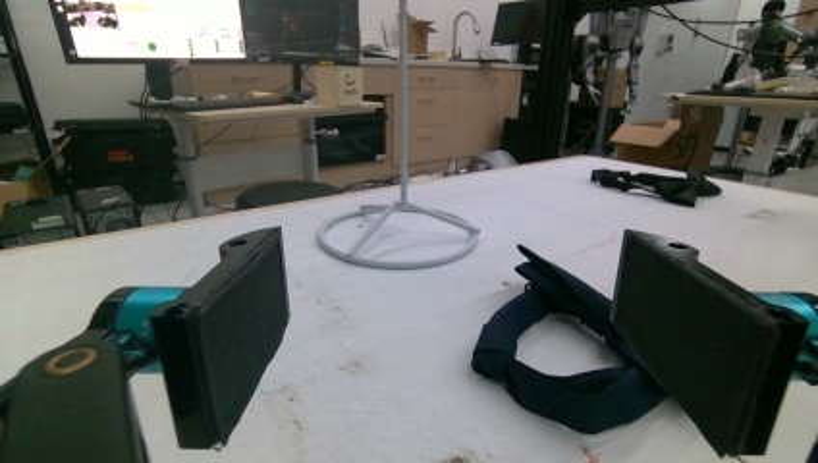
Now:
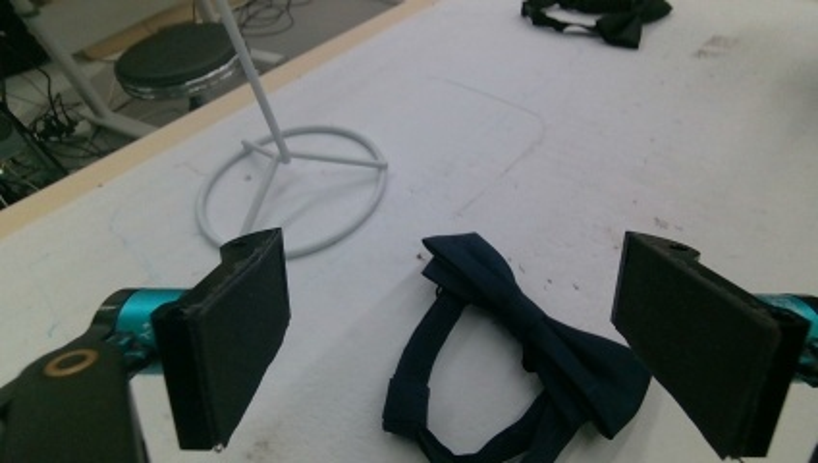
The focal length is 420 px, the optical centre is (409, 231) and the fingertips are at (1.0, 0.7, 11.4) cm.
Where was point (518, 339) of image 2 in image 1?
[599, 333]
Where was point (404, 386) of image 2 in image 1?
[496, 332]
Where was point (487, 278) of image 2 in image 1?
[576, 283]
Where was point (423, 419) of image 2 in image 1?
[512, 355]
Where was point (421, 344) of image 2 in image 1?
[513, 312]
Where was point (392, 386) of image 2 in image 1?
[485, 331]
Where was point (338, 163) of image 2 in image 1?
[439, 219]
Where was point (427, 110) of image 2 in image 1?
[513, 213]
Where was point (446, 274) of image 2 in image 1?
[538, 275]
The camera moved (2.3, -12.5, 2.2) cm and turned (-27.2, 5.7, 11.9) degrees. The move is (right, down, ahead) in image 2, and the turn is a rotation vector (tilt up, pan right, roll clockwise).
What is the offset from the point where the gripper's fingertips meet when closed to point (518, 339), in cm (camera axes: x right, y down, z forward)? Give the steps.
Same point in image 1: (599, 333)
Lens distortion: small
Without the rotation = (599, 333) rotated by (27.2, -5.7, -11.9) degrees = (549, 94)
Parallax in y = 94 − 339 = -245 px
Pixels from centre = 94 − 231 = -137 px
Depth = (focal length × move down − pixels from centre × move ahead) ÷ parallax = (420 × (-12.5) − (-137) × 2.2) ÷ (-245) = (-5250 − (-301.4)) ÷ (-245) = -4948.6 ÷ (-245) = 20.2 cm
Right of the camera = (x − centre x) × depth ÷ focal length = (518 − 409) × 20.2 ÷ 420 = 5.2 cm
Down from the camera = (y − centre y) × depth ÷ focal length = (339 − 231) × 20.2 ÷ 420 = 5.2 cm
Offset = (right, down, depth) − fingertips = (5.2, 5.2, 20.2) − (1.0, 0.7, 11.4) = (4.2, 4.5, 8.8) cm
Is that point where the fingertips would close? no
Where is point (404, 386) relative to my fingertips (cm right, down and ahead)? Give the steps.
Same point in image 1: (496, 332)
Lens distortion: small
Without the rotation = (496, 332) rotated by (27.2, -5.7, -11.9) degrees = (451, 114)
Parallax in y = 114 − 386 = -272 px
Pixels from centre = 114 − 231 = -117 px
Depth = (focal length × move down − pixels from centre × move ahead) ÷ parallax = (420 × (-12.5) − (-117) × 2.2) ÷ (-272) = (-5250 − (-257.4)) ÷ (-272) = -4992.6 ÷ (-272) = 18.4 cm
Right of the camera = (x − centre x) × depth ÷ focal length = (404 − 409) × 18.4 ÷ 420 = -0.2 cm
Down from the camera = (y − centre y) × depth ÷ focal length = (386 − 231) × 18.4 ÷ 420 = 6.8 cm
Offset = (right, down, depth) − fingertips = (-0.2, 6.8, 18.4) − (1.0, 0.7, 11.4) = (-1.2, 6.1, 7.0) cm
Is that point where the fingertips would close? no
